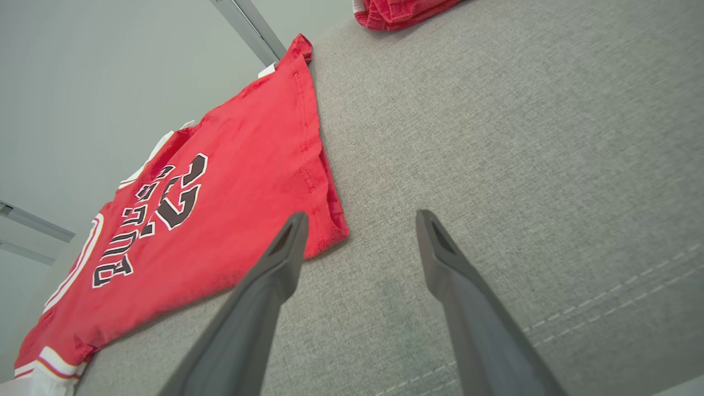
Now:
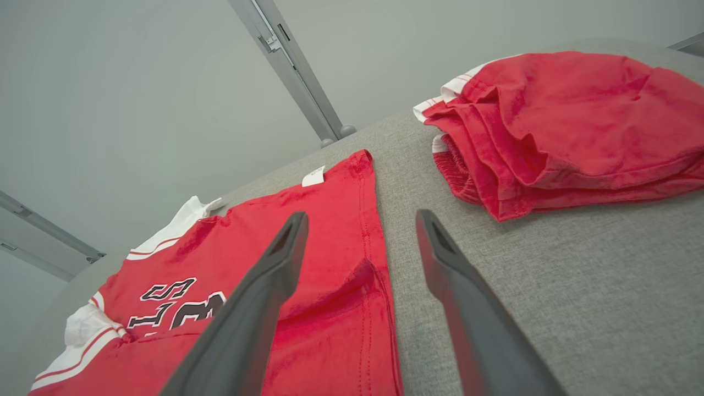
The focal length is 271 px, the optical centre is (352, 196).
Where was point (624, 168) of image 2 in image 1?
out of view
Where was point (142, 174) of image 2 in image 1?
[112, 146]
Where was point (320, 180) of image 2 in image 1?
[272, 70]
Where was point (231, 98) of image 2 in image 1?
[187, 52]
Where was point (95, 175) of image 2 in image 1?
[66, 155]
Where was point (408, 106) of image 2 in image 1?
hidden
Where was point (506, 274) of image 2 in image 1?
[402, 56]
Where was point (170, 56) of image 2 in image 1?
[120, 17]
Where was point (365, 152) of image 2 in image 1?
[305, 36]
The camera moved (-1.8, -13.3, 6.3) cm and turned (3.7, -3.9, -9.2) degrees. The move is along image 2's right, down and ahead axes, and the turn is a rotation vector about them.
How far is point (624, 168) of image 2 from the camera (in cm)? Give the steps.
Same point in image 1: out of view, so can't triangulate
Estimated depth: about 13.6 cm
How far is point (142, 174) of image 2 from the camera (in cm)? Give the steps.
Same point in image 1: (112, 146)
Lens distortion: too large to triangulate
Estimated depth: about 73.5 cm
